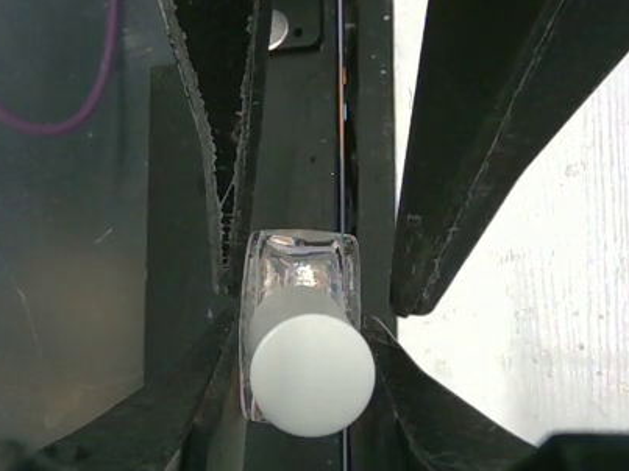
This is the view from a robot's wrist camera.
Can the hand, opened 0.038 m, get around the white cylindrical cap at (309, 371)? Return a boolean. true
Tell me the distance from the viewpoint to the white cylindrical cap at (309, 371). 8.2 cm
